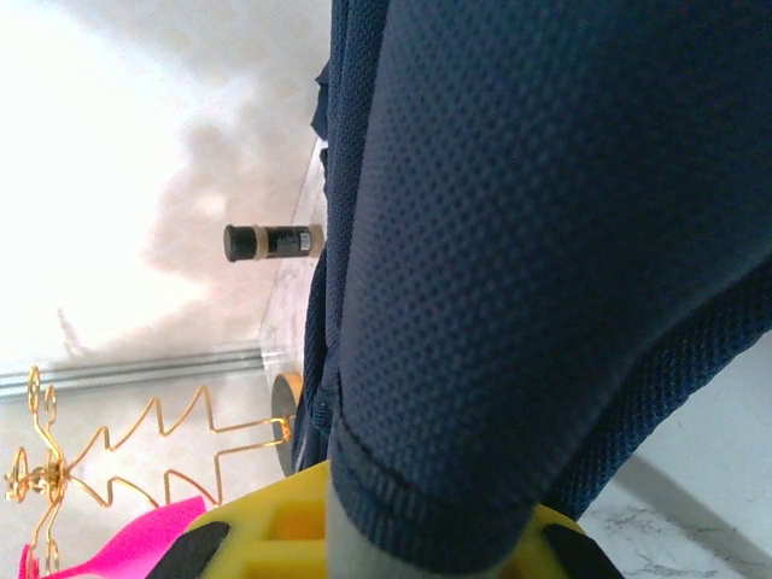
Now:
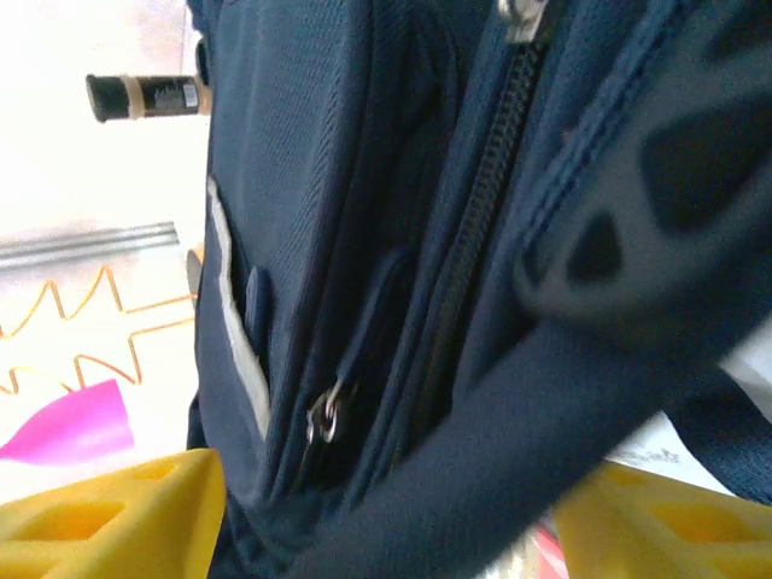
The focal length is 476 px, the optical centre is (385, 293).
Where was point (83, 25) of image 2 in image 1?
[227, 189]
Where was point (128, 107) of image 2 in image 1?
[255, 250]
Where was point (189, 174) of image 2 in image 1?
[287, 306]
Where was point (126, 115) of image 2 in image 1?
[252, 256]
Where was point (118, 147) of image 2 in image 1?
[229, 282]
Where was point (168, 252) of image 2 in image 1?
[251, 377]
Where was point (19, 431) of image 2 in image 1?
[109, 544]
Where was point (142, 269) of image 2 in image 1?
[227, 392]
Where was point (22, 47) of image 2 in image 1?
[179, 205]
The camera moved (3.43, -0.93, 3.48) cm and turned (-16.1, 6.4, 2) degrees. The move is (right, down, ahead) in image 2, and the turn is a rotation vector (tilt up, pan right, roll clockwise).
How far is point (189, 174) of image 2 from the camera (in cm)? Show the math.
Match in image 1: (287, 306)
Lens distortion: small
Corrected for the turn = (287, 306) rotated by (16.1, -6.4, -2) degrees = (224, 172)
Disparity in x = 224 - 189 = 35 px
Pixels from centre = 224 - 385 = -161 px
Depth = (focal length * move right - pixels from centre * move ahead) / disparity = (476 * 3.43 - (-161) * 3.48) / 35 = (1632.68 - (-560.28)) / 35 = 2192.96 / 35 = 62.7 cm
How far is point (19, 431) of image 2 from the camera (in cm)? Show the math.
Match in image 1: (109, 544)
Lens distortion: small
Corrected for the turn = (109, 544) rotated by (16.1, -6.4, -2) degrees = (74, 412)
Disparity in x = 74 - 19 = 55 px
Pixels from centre = 74 - 385 = -311 px
Depth = (focal length * move right - pixels from centre * move ahead) / disparity = (476 * 3.43 - (-311) * 3.48) / 55 = (1632.68 - (-1082.28)) / 55 = 2714.96 / 55 = 49.4 cm
